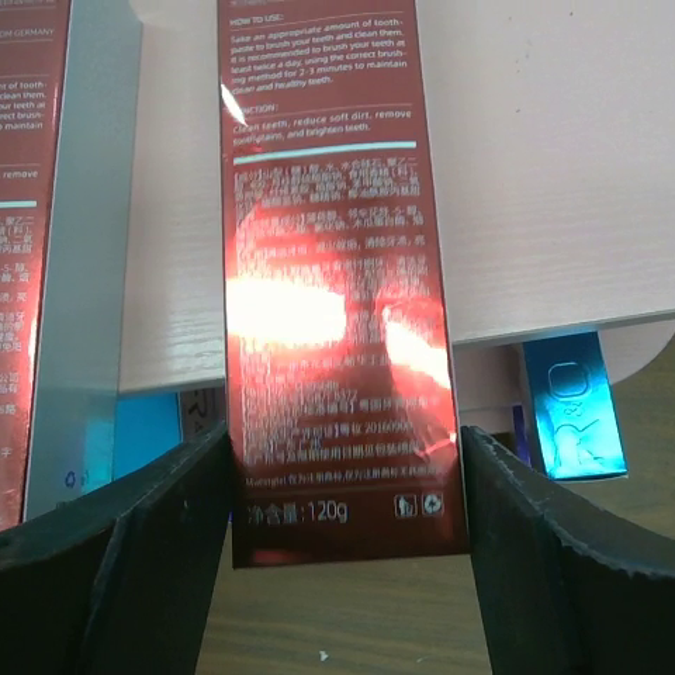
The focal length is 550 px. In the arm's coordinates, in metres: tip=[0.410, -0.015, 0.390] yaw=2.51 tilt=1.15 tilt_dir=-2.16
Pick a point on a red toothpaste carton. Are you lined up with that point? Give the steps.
Red toothpaste carton: pixel (342, 408)
Spot straight below the gripper: (347, 432)
Gap right in the picture ≈ 0.002 m
Gap up in the picture ≈ 0.003 m
Picture right, in the arm's axes = (cos(yaw), sin(yaw)) = (cos(2.51), sin(2.51)) = (-0.807, 0.590)
Picture up, in the arm's axes = (-sin(yaw), cos(yaw)) = (-0.590, -0.807)
Move = gap right * picture right + gap up * picture up = 0.002 * (-0.807, 0.590) + 0.003 * (-0.590, -0.807) = (-0.003, -0.001) m
New position = tip + move = (0.410, -0.015) + (-0.003, -0.001) = (0.407, -0.016) m
Length of the move = sqrt((-0.003)^2 + (-0.001)^2) = 0.003 m
Lined up (within 0.02 m)? 0.003 < 0.02, so yes
